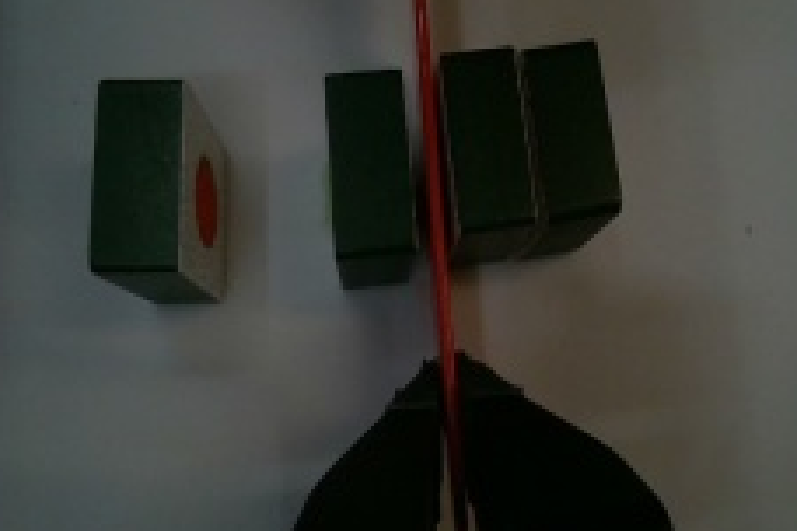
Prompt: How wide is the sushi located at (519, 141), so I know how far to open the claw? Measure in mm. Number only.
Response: 16

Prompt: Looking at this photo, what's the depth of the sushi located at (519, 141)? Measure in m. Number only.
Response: 0.12

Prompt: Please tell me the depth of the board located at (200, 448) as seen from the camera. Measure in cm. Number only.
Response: 14

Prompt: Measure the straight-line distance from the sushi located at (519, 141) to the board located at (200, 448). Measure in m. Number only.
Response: 0.10

